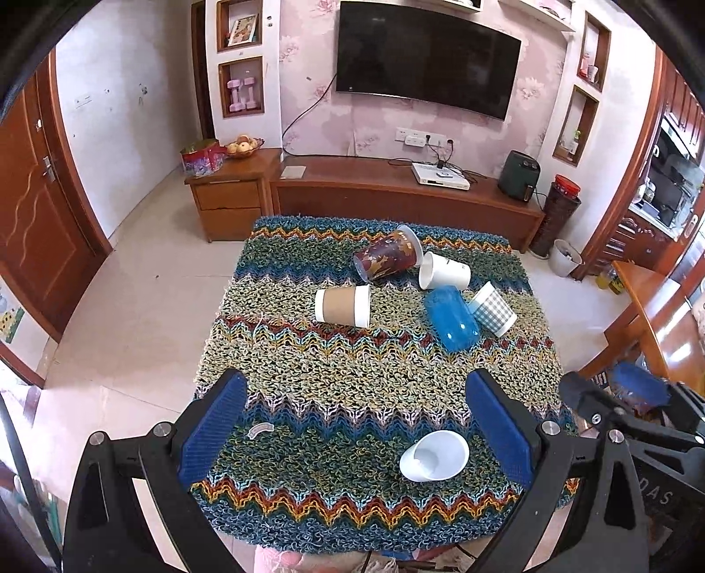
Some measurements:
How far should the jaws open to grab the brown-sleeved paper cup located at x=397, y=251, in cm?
6.9 cm

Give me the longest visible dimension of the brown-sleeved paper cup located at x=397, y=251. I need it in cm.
12.9 cm

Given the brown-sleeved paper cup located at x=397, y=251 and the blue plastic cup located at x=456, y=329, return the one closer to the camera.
the blue plastic cup

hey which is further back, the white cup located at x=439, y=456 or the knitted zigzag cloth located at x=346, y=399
the knitted zigzag cloth

